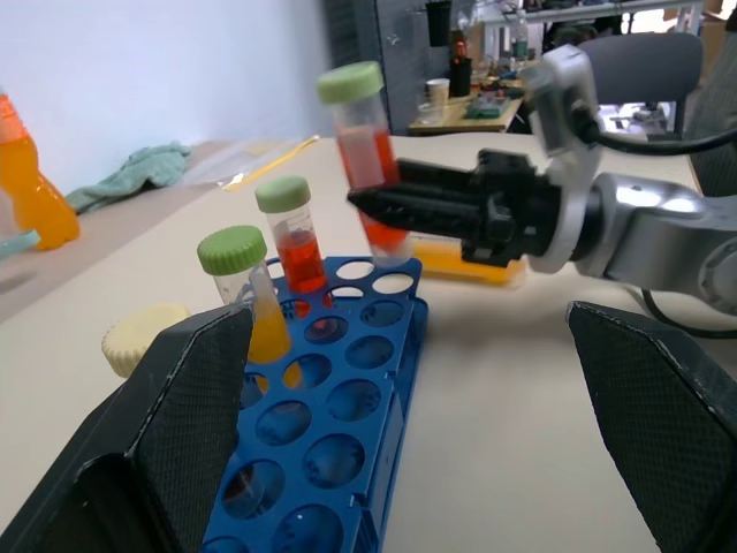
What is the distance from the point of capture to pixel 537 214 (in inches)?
9.87

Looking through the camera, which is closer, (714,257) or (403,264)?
(714,257)

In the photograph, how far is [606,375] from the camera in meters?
0.086

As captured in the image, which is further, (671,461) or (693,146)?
(693,146)

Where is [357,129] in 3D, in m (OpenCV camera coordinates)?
(-0.006, -0.079, 0.239)

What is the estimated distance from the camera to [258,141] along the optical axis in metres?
0.855

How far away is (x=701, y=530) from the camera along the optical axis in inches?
2.47

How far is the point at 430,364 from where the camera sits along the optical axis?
1.000ft

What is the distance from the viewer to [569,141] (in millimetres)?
226

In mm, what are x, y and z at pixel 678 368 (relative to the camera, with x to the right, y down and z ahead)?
(46, 13, 67)

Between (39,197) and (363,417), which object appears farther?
(39,197)

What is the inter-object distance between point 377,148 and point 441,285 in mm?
161

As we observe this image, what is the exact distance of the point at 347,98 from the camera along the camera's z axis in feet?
0.754

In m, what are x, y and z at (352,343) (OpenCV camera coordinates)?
(-0.009, 0.037, 0.264)

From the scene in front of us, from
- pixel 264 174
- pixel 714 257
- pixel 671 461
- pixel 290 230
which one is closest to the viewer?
pixel 671 461

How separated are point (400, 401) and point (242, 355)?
0.179 meters

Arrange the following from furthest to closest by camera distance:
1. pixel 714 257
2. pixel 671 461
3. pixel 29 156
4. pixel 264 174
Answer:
pixel 264 174, pixel 29 156, pixel 714 257, pixel 671 461

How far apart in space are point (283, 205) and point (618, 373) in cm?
23.3

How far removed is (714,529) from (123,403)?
82mm

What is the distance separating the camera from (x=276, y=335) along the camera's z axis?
0.259 m

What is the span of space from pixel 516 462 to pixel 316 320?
0.141 m

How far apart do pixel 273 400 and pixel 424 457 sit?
0.087m

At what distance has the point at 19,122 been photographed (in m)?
0.529
